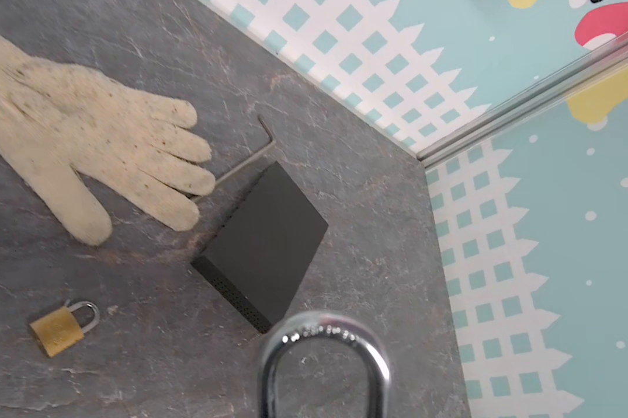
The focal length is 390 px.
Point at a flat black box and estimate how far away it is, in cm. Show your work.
Position in the image: (267, 243)
Endpoints: (230, 217), (304, 275)
Apparent size = sqrt((304 - 230)^2 + (275 - 217)^2) = 94 px
Actual size ≈ 9.9 cm
Distance from the camera = focal length * actual size / apparent size = 390 * 9.9 / 94 = 41.1 cm
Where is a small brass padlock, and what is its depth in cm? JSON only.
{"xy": [60, 328], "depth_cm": 26.7}
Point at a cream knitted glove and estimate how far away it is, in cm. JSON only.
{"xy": [73, 119], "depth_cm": 31.7}
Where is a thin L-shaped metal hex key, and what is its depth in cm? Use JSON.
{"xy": [249, 159], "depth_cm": 45.3}
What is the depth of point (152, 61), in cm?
40.4
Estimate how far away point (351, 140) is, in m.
0.644
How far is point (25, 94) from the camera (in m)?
0.295
